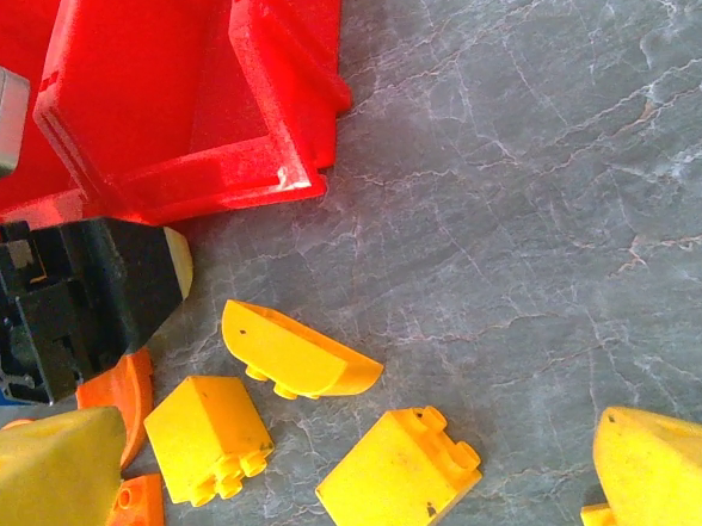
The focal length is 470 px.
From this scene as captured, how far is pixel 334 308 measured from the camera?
20.6cm

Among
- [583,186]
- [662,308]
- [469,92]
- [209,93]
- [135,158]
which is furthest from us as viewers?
[209,93]

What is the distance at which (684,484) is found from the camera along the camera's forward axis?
69 mm

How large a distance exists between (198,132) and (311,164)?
12.2 cm

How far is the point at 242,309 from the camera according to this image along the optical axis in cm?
19.0

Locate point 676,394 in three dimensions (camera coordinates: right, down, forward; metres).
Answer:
(0.099, 0.040, 0.140)

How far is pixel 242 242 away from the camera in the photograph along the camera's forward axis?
0.242 m

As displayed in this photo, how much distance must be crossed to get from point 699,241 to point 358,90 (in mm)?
157

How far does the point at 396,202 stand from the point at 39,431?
153 mm

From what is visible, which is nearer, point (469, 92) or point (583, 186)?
point (583, 186)

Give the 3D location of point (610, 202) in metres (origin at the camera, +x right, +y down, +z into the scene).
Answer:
(0.092, -0.021, 0.161)

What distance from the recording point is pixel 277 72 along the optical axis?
173mm

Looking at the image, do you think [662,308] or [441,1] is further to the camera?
[441,1]

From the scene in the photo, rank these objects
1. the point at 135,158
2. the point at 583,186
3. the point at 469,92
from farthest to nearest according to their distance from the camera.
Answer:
the point at 135,158 > the point at 469,92 > the point at 583,186

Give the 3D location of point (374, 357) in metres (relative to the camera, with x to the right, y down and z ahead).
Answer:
(0.010, 0.039, 0.192)

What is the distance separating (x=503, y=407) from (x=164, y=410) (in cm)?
13.7

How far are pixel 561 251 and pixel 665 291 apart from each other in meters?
0.034

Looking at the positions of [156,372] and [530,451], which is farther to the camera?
[156,372]

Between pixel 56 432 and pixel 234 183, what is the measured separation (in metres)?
0.139

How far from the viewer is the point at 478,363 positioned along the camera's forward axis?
0.171 meters

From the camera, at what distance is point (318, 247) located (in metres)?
0.218

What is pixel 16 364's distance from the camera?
176 millimetres

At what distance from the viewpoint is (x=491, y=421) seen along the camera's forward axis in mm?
164
